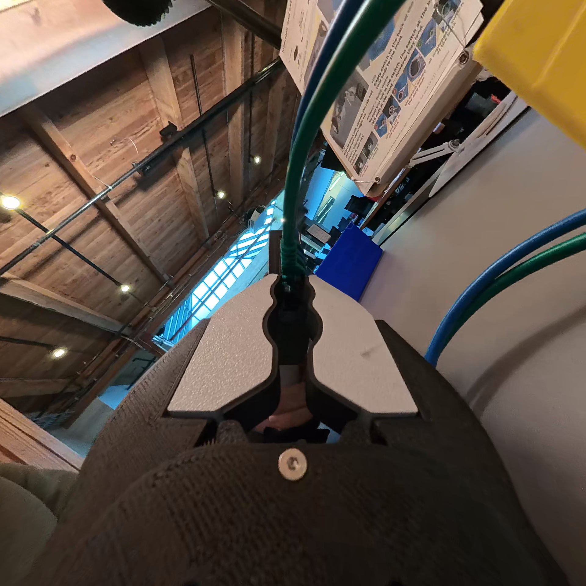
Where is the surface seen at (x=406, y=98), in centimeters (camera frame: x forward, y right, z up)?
(36.1, 16.7, 28.5)

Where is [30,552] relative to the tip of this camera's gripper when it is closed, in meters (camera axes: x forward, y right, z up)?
(0.078, -0.238, -0.243)

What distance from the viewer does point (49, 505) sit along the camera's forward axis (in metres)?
0.287

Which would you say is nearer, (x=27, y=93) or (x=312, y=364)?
(x=312, y=364)

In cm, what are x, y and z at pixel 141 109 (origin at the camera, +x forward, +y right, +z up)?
(275.6, -170.2, 206.1)

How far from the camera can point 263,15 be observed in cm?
341.8

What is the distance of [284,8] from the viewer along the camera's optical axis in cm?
352.3

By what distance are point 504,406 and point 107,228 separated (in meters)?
4.272

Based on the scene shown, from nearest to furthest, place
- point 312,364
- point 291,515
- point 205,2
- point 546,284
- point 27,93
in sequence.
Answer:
point 291,515 < point 312,364 < point 546,284 < point 27,93 < point 205,2

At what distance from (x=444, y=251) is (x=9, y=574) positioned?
0.492 m

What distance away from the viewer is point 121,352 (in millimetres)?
4873

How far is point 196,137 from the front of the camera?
3.730 m

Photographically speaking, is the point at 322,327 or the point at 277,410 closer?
the point at 322,327

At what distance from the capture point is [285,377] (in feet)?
0.698

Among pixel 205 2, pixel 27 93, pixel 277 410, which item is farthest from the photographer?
pixel 205 2

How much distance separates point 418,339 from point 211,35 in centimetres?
430.8

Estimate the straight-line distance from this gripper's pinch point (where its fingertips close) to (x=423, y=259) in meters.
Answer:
0.238

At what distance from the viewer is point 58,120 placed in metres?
2.191

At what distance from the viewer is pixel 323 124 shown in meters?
0.535

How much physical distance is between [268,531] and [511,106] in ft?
1.824

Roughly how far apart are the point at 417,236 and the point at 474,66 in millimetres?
204

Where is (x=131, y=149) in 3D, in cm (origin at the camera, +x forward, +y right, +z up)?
(294.6, -193.3, 171.7)

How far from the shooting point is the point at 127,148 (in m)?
2.894

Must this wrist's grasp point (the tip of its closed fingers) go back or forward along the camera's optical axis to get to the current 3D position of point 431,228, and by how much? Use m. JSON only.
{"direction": "forward", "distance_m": 0.215}

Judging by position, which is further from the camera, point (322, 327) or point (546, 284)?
point (546, 284)

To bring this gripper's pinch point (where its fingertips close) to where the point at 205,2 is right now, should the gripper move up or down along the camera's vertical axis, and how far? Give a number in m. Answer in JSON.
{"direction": "up", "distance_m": 1.850}

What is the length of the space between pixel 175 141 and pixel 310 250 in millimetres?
2690
